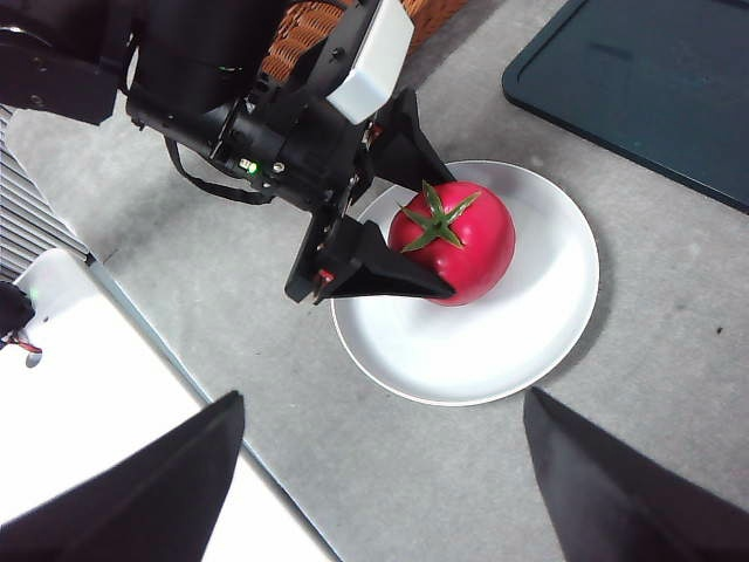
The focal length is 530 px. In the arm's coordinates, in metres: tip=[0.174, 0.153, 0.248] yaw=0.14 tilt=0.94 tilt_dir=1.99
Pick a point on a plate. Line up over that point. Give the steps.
Plate: at (514, 351)
Where the gripper would land: (517, 513)
Error right in the image ~ 0.011 m
Error up in the image ~ 0.095 m
Image right, in the arm's axes = (cos(yaw), sin(yaw)) = (cos(0.14), sin(0.14)) = (0.990, 0.140)
Image up, in the arm's axes = (-sin(yaw), cos(yaw)) = (-0.140, 0.990)
Move = error right * image right + error up * image up = 0.011 * (0.990, 0.140) + 0.095 * (-0.140, 0.990) = (-0.002, 0.096) m
New position = tip + move = (0.174, 0.153) + (-0.002, 0.096) = (0.172, 0.249) m
Distance to move = sqrt((-0.002)**2 + 0.096**2) = 0.096 m
Already lined up (within 0.02 m)? 0.096 >= 0.02, so no
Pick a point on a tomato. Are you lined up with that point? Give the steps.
Tomato: at (458, 241)
Where the gripper would land: (517, 513)
Error right in the image ~ -0.006 m
Error up in the image ~ 0.138 m
Image right, in the arm's axes = (cos(yaw), sin(yaw)) = (cos(0.14), sin(0.14)) = (0.990, 0.140)
Image up, in the arm's axes = (-sin(yaw), cos(yaw)) = (-0.140, 0.990)
Move = error right * image right + error up * image up = -0.006 * (0.990, 0.140) + 0.138 * (-0.140, 0.990) = (-0.025, 0.136) m
New position = tip + move = (0.174, 0.153) + (-0.025, 0.136) = (0.149, 0.289) m
Distance to move = sqrt((-0.025)**2 + 0.136**2) = 0.138 m
Lined up (within 0.02 m)? 0.138 >= 0.02, so no
